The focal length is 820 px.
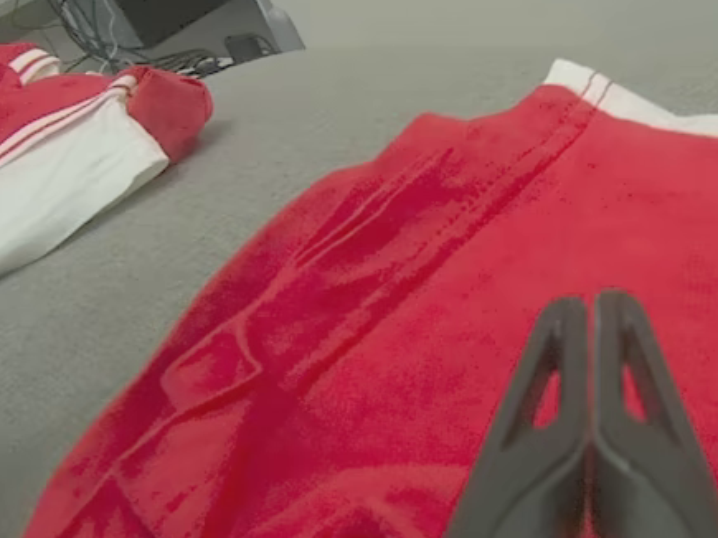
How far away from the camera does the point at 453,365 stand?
0.494 feet

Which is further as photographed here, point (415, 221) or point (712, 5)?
point (712, 5)

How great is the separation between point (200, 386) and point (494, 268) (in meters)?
0.060

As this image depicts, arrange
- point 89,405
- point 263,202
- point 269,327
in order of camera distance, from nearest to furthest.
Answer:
point 269,327
point 89,405
point 263,202

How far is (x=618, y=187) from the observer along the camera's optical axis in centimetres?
16.8

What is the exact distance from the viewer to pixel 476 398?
0.472 ft

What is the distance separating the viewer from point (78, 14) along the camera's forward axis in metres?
2.153

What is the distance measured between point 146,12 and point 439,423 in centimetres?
217.9

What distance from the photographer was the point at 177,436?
6.33 inches

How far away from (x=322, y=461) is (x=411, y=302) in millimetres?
36

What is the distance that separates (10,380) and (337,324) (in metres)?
0.191

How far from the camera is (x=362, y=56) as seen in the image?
0.496m

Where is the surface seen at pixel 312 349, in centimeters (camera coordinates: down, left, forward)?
(1.6, 0.9, 16.8)

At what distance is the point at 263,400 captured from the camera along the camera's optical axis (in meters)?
0.158

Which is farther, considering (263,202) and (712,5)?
(712,5)

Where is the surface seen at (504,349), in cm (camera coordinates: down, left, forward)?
(1.5, -2.6, 14.9)

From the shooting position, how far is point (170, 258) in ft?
1.132

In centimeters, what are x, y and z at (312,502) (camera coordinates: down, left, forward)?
(3.8, 0.7, 13.8)

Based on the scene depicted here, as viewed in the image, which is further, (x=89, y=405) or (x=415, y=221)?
(x=89, y=405)

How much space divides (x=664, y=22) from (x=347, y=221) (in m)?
0.625

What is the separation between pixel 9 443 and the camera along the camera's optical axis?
287 mm

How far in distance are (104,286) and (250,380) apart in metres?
0.206

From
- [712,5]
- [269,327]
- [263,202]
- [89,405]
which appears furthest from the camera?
[712,5]
